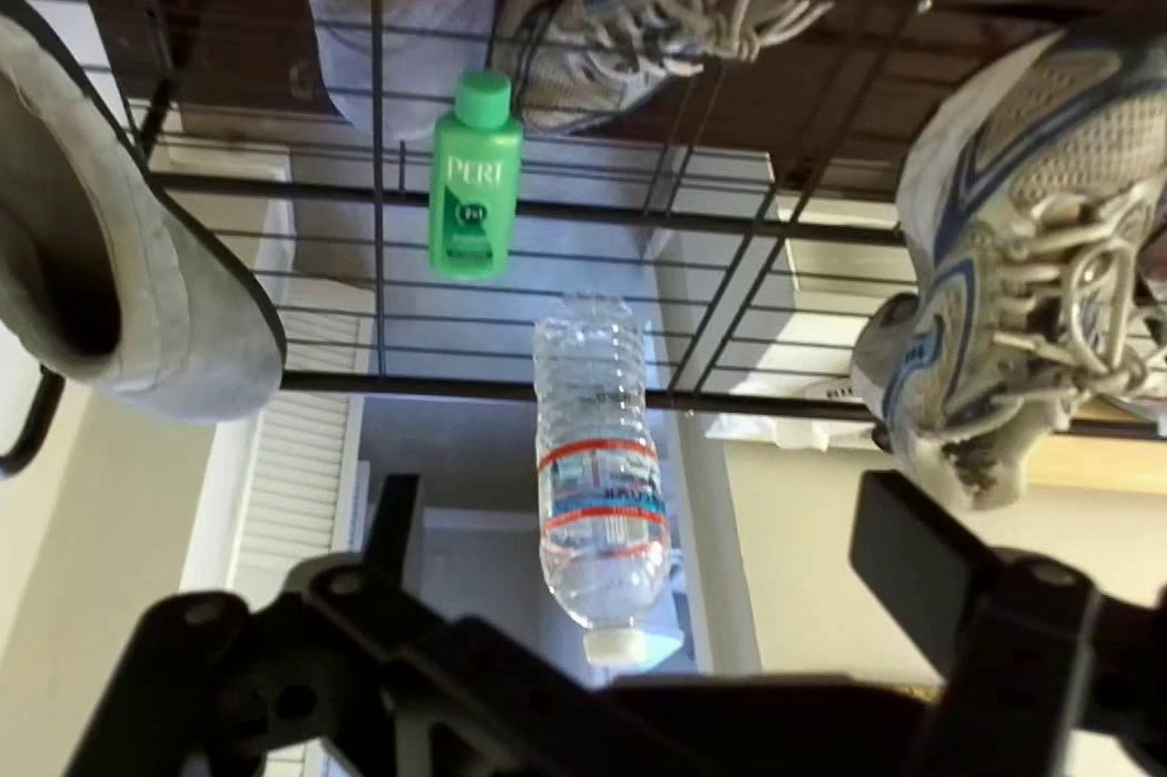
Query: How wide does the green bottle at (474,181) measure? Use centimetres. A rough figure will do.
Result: 4
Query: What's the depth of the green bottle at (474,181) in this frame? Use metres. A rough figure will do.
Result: 0.36
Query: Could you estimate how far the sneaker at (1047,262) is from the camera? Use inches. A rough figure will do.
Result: 13
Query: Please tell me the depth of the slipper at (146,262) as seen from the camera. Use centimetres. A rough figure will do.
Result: 35
